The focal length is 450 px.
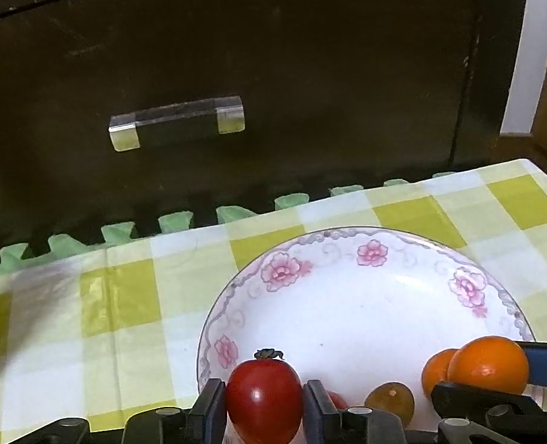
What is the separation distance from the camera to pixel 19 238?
326mm

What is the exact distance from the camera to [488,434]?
8.2 cm

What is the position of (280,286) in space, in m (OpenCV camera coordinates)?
(0.004, 0.039, 0.267)

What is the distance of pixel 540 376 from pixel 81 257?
0.991 feet

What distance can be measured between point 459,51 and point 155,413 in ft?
1.08

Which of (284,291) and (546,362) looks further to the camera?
(284,291)

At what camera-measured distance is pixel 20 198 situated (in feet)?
1.00

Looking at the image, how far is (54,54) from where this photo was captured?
0.25 metres

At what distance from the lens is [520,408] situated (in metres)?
0.12

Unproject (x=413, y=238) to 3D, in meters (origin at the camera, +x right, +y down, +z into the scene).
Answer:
(0.088, 0.009, 0.274)

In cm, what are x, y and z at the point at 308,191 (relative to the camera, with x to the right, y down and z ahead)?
(2.9, -2.5, 36.4)

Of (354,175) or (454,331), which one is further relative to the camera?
(354,175)

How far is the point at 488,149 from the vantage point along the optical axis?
1.222 ft

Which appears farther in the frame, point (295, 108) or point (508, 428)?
point (295, 108)

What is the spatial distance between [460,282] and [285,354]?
0.380ft

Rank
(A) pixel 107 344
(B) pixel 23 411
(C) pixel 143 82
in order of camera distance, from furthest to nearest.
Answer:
1. (C) pixel 143 82
2. (A) pixel 107 344
3. (B) pixel 23 411

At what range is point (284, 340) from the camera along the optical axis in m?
0.25

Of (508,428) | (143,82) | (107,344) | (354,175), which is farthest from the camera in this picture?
(354,175)

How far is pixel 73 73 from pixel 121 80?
0.110ft

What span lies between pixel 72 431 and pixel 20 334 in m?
0.22

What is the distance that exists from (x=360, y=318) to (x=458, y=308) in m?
0.06

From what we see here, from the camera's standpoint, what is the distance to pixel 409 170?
1.226ft

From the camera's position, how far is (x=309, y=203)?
13.74 inches
